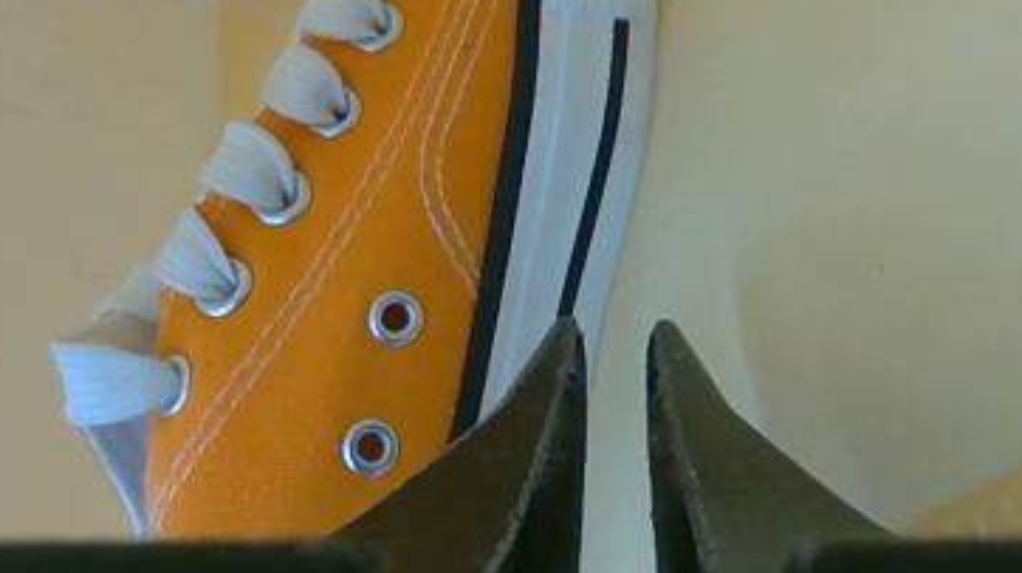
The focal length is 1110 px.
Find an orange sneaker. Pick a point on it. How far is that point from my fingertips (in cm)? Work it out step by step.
Where the fingertips would meet: pixel (615, 349), depth ≈ 14.9 cm
Orange sneaker: pixel (388, 235), depth ≈ 17.1 cm
Forward = object depth - fingertip depth = 17.1 - 14.9 = 2.2 cm
Right of the fingertips ≈ -3.6 cm
Down from the fingertips ≈ -1.4 cm
Distance = √(forward² + right² + down²) = √(2.2² + (-3.6)² + (-1.4)²) = 4.4 cm
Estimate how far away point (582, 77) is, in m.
0.186
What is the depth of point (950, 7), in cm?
14.0
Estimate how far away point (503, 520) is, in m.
0.083
